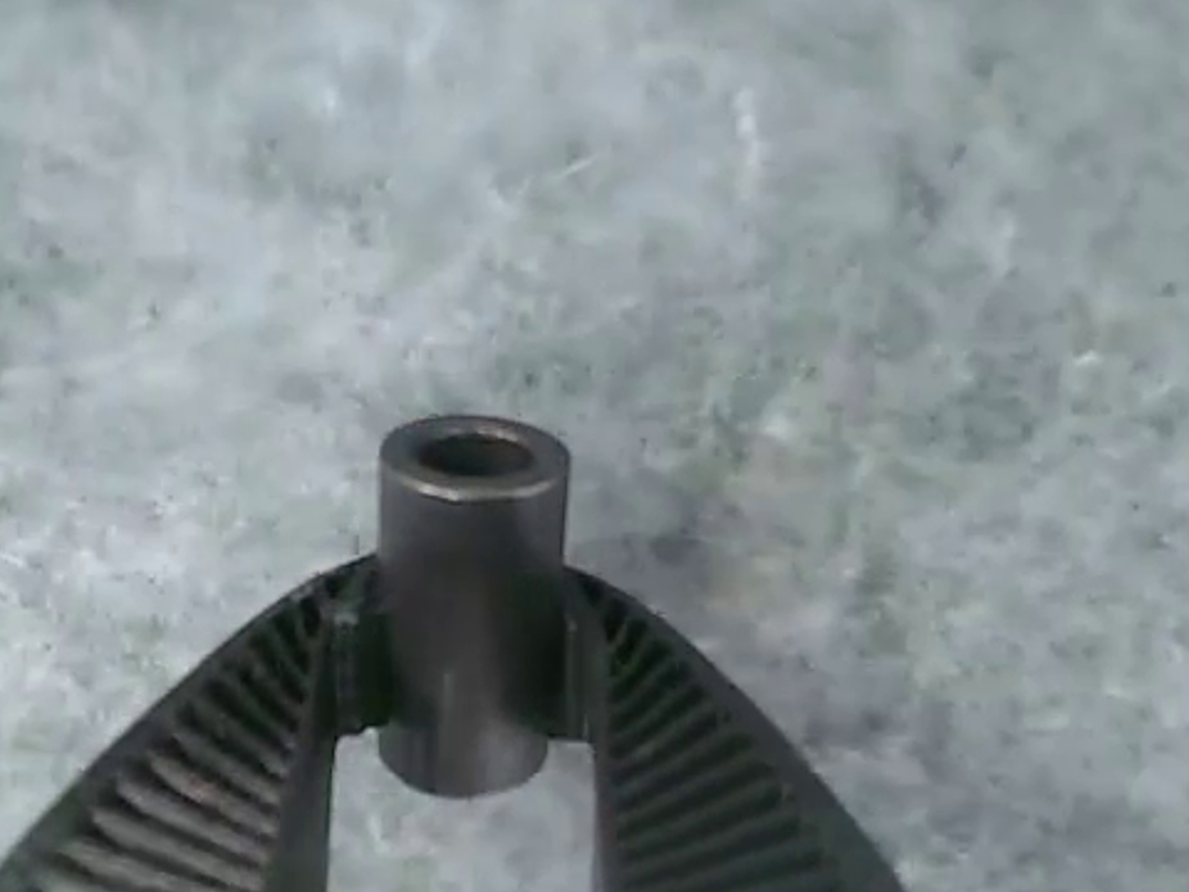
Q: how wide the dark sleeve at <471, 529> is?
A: 0.019 metres.
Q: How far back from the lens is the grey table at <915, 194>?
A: 0.131 metres.
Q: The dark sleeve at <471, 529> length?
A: 0.039 metres.
